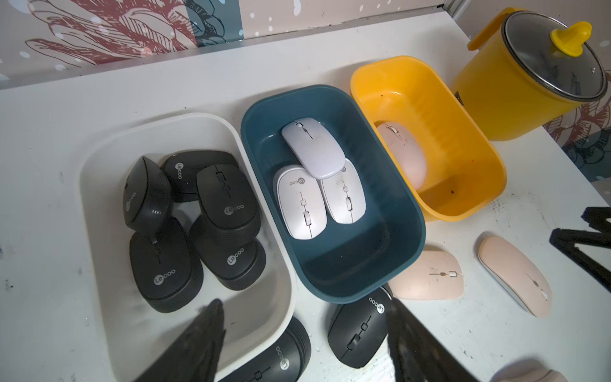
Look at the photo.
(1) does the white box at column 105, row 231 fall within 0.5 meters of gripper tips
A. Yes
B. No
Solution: A
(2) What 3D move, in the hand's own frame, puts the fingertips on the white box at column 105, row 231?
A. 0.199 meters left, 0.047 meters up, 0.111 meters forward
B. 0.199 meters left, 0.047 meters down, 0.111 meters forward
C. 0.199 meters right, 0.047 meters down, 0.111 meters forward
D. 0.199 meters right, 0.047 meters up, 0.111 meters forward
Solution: B
